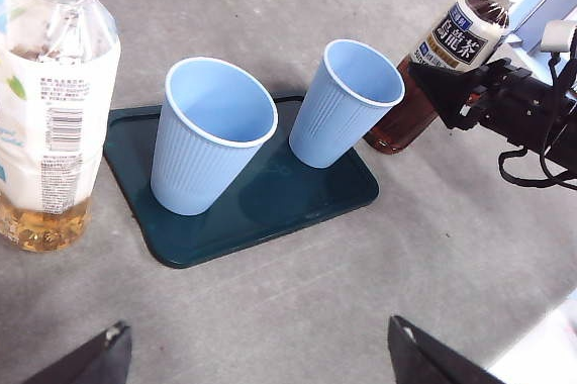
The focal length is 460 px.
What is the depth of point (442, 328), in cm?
44.1
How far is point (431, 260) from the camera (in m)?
0.487
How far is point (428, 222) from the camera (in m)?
0.519
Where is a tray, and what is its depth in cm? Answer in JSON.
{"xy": [279, 195], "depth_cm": 44.6}
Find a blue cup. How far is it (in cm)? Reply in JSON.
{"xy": [338, 117], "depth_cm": 42.0}
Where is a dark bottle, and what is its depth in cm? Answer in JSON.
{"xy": [461, 41], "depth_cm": 43.7}
